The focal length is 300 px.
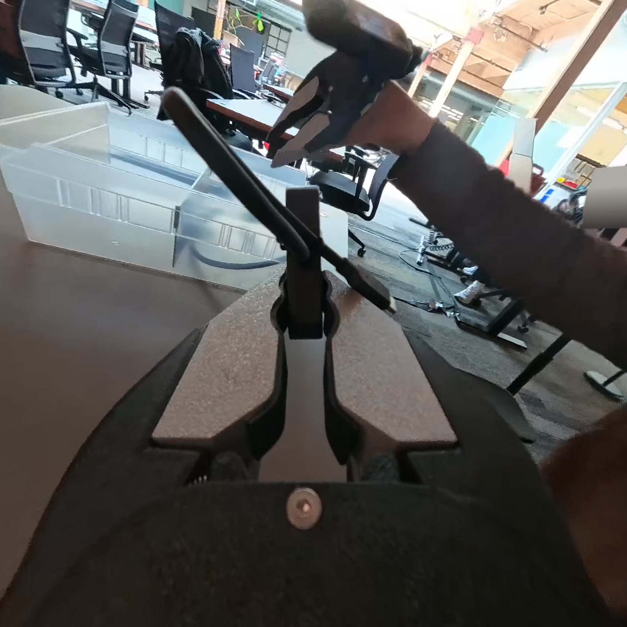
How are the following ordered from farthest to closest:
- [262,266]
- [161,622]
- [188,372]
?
[262,266] → [188,372] → [161,622]

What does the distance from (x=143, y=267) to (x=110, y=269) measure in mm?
31

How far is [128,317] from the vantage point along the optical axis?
0.851 feet

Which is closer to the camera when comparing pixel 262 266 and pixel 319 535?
pixel 319 535

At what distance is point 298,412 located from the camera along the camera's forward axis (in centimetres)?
25.0

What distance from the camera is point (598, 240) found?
336 millimetres

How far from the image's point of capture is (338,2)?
0.23m

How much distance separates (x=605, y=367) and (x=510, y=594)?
3.46 meters

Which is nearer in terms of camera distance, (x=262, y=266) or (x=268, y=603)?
(x=268, y=603)

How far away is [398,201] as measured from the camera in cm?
464.6

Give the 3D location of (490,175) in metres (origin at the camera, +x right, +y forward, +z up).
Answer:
(0.200, 0.338, 0.159)

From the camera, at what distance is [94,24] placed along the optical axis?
2822 millimetres

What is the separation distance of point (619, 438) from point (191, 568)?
37.7cm

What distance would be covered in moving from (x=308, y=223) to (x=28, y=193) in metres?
0.29

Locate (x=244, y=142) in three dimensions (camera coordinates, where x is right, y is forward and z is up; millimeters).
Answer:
(-488, 2020, 1208)

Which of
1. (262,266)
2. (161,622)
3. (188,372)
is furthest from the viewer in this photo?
(262,266)

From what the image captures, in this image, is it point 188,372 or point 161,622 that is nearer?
point 161,622

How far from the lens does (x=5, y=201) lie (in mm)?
312

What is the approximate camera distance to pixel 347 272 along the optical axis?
11.6cm

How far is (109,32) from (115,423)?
4.13 meters

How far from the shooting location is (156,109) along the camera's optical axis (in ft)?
12.08

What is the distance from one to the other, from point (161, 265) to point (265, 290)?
251 millimetres

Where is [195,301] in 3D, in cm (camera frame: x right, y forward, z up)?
(-12.2, 30.4, 1.4)
